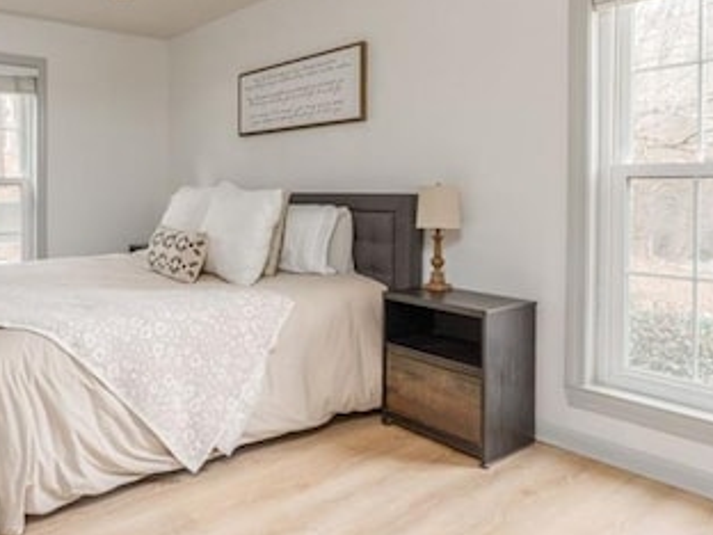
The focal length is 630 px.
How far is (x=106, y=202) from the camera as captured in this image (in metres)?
4.83

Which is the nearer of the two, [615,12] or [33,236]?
[615,12]

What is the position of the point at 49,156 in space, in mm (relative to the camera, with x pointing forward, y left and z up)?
(4413, 2333, 840)

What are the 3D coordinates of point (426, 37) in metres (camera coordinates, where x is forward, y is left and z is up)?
(3.32, -0.34, 1.20)

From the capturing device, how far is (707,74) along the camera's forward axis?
2.61 m

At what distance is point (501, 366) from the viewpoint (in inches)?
113

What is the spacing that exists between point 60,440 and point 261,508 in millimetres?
740

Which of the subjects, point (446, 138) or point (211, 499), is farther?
point (446, 138)

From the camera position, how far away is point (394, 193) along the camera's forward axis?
3.55 metres

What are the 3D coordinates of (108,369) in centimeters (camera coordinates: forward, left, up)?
(219, 89, -36)

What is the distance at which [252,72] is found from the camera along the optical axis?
4325mm

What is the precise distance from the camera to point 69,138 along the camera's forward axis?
453cm

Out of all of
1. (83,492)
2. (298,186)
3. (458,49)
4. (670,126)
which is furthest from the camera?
(298,186)

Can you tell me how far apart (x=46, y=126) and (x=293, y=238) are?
2.32 m

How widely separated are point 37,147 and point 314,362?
2896mm

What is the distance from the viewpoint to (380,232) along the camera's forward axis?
3.47m

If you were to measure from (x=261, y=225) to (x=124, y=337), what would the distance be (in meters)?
1.15

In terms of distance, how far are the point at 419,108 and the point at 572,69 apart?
2.70 feet

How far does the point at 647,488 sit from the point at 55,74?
4340 millimetres

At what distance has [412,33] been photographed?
338cm

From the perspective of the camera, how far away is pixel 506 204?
3102 millimetres

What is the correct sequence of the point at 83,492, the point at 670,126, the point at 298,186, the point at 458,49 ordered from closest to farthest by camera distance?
1. the point at 83,492
2. the point at 670,126
3. the point at 458,49
4. the point at 298,186
